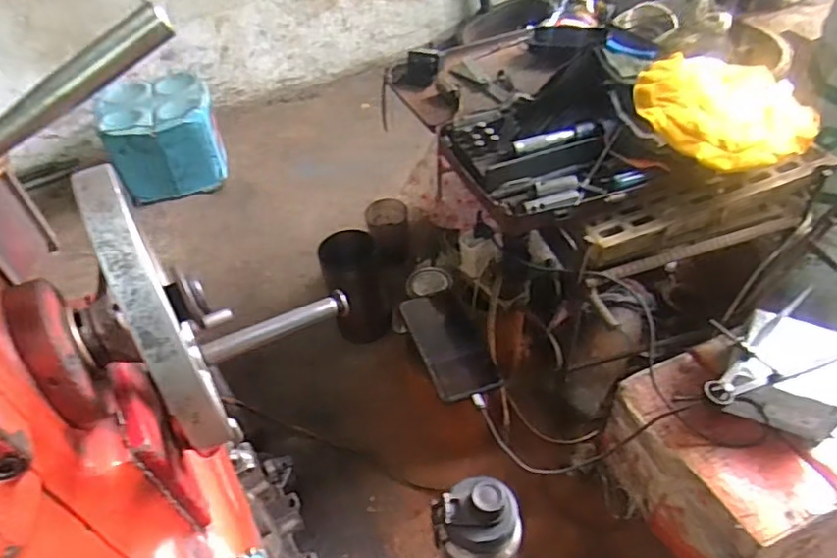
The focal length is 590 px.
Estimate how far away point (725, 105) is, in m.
0.612
